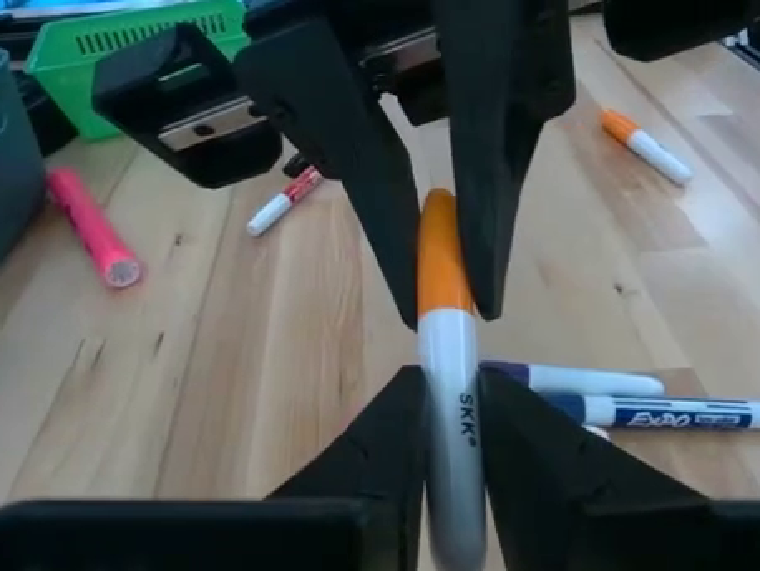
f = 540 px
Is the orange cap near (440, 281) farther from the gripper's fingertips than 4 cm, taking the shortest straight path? nope
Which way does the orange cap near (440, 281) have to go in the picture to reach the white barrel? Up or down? down
